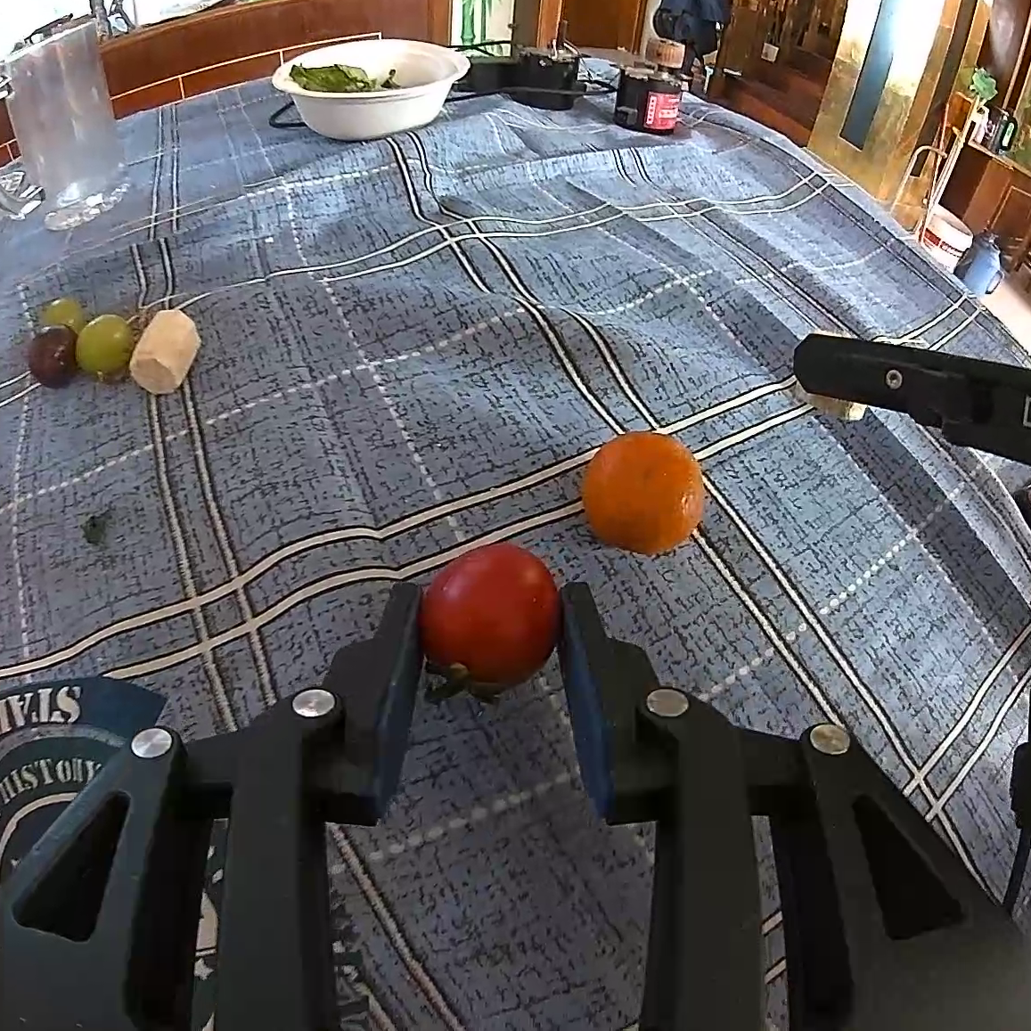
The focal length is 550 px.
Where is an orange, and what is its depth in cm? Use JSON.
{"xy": [642, 489], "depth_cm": 14.5}
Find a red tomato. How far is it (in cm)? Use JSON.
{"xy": [488, 614], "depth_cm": 10.4}
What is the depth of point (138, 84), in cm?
67.6
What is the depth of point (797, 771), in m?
0.063
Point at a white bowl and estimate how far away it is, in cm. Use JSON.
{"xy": [424, 67], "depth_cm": 36.7}
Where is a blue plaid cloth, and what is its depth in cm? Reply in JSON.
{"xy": [429, 321], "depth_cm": 21.6}
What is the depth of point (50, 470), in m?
0.165
